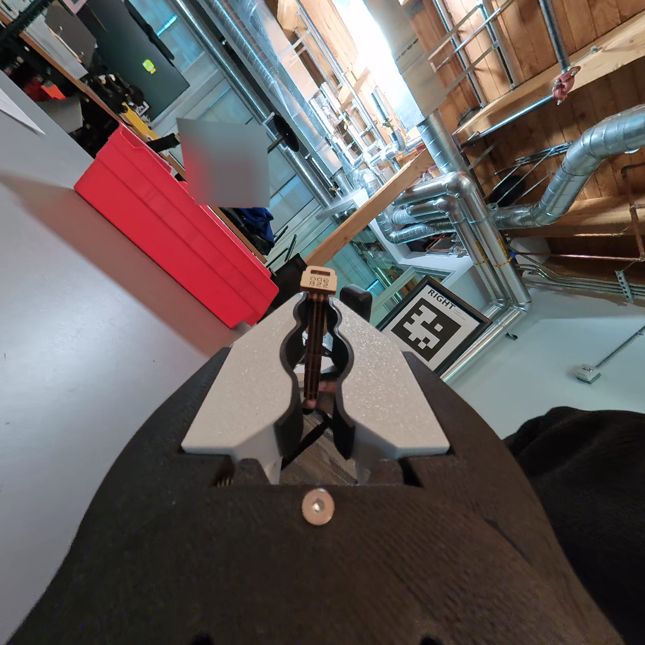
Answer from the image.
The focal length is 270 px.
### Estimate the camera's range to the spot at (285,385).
0.08 m

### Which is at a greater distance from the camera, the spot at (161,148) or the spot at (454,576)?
the spot at (161,148)

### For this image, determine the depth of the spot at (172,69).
4.55 m

